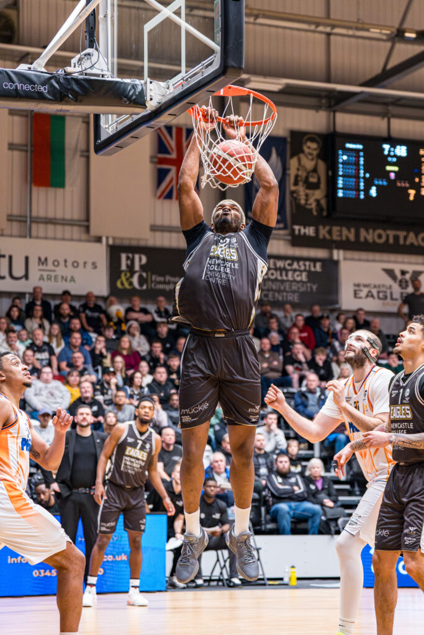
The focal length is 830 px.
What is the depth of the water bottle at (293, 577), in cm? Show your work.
Opposite edges: (293, 565), (292, 586)
Real size ≈ 32.6 cm
Apparent size = √((293 - 292)² + (586 - 565)²) = 21 px
Distance from the camera = focal length · real size / apparent size = 830 · 32.6 / 21 = 1288.5 cm
